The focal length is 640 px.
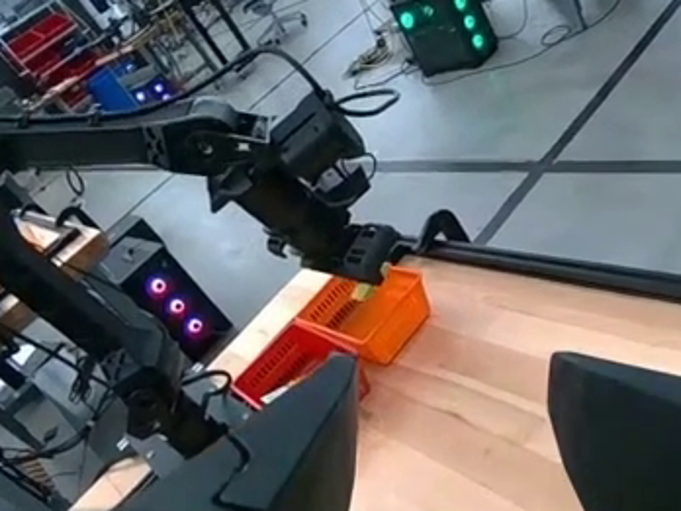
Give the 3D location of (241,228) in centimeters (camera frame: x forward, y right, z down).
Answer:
(378.2, -56.5, -15.7)

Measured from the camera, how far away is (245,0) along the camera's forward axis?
5771 mm

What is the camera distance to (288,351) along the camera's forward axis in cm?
80.7

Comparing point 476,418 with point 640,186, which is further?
point 640,186

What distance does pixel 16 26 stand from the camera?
4909 millimetres

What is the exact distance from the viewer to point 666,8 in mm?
2959

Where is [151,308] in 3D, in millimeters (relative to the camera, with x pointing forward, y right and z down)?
(2679, -765, 218)

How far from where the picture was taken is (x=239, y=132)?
59.7 cm

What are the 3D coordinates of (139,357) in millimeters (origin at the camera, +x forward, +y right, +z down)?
(709, -215, 111)

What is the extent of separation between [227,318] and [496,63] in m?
2.054

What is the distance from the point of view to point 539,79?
10.243 feet

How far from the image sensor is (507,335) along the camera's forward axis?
2.181 ft

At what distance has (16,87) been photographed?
16.348ft

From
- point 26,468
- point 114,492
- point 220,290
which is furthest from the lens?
point 220,290

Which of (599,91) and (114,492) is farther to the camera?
(599,91)

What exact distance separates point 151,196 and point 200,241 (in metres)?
1.483

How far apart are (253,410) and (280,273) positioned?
2287 mm

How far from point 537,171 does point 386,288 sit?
186.7 cm

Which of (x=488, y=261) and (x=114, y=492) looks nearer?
(x=488, y=261)

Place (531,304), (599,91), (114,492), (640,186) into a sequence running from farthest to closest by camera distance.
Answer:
(599,91) > (640,186) > (114,492) > (531,304)

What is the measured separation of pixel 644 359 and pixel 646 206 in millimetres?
1630

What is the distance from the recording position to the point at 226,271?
343.0cm

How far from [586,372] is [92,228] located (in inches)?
83.07
